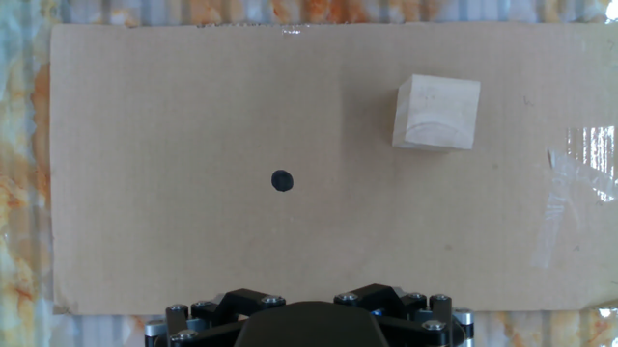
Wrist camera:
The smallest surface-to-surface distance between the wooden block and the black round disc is 104 mm.
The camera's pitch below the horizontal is 90 deg.
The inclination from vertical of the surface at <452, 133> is 89 deg.
